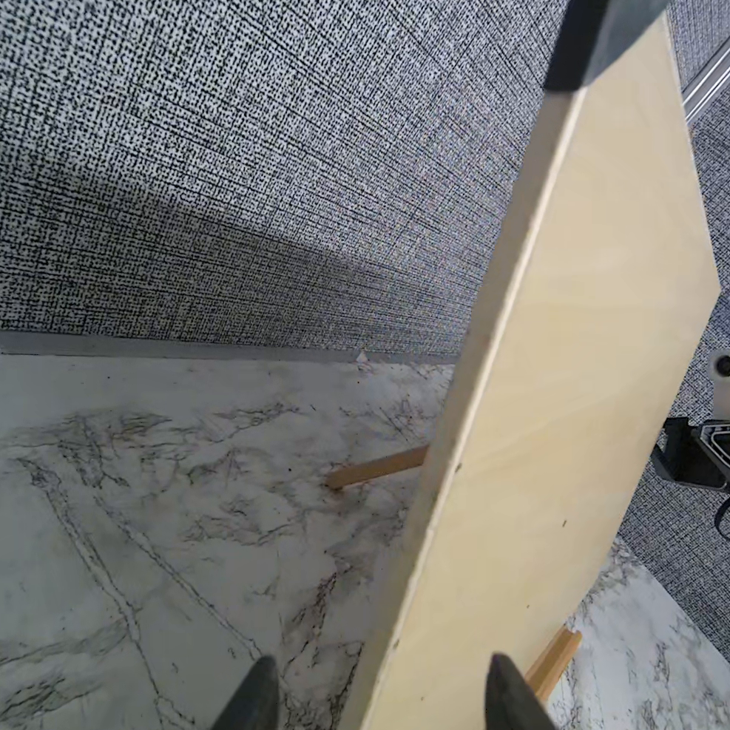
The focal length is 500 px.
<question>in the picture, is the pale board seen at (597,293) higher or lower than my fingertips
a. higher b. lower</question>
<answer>a. higher</answer>
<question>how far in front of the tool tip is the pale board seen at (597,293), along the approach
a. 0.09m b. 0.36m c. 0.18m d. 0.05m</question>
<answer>a. 0.09m</answer>
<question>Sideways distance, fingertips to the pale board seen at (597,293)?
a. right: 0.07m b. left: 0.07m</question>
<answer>a. right: 0.07m</answer>
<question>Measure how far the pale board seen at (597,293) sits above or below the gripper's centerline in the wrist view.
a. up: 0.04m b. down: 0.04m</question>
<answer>a. up: 0.04m</answer>
